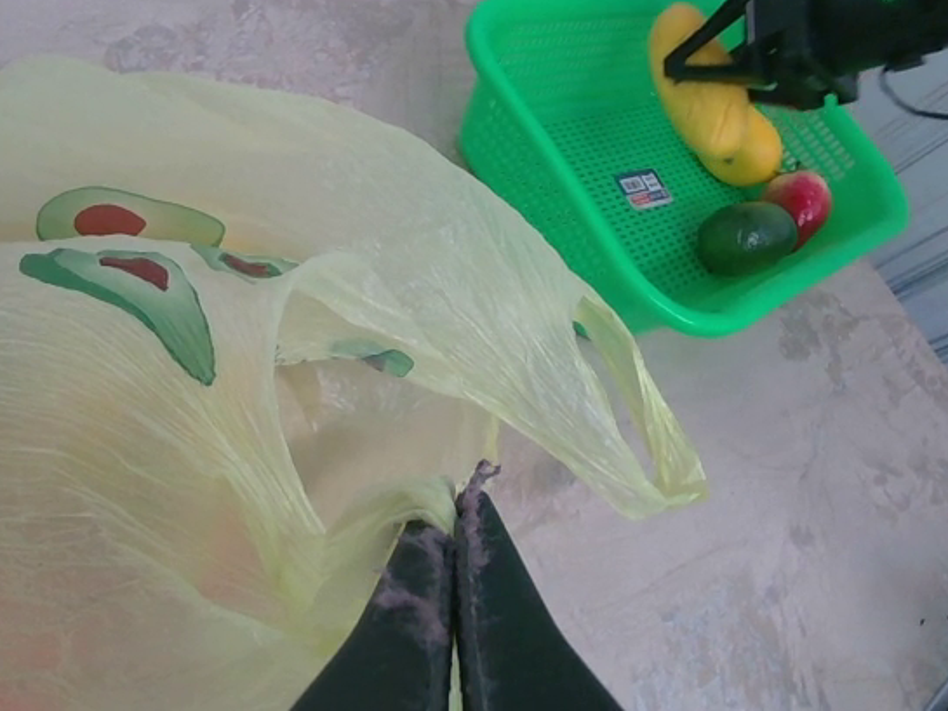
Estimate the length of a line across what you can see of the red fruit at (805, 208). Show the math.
True span: about 5.7 cm
Endpoints: (783, 174), (818, 228)
Span in pixels = sqrt((818 - 783)^2 + (228 - 174)^2) = 64 px
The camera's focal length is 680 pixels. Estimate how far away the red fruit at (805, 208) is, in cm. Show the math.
Distance from the camera = focal length * true span / span in pixels = 680 * 5.7 / 64 = 60.6 cm
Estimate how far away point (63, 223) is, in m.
0.251
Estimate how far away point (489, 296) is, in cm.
29.5
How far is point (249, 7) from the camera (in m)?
0.482
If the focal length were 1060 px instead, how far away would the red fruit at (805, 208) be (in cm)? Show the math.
Distance from the camera = focal length * true span / span in pixels = 1060 * 5.7 / 64 = 94.4 cm
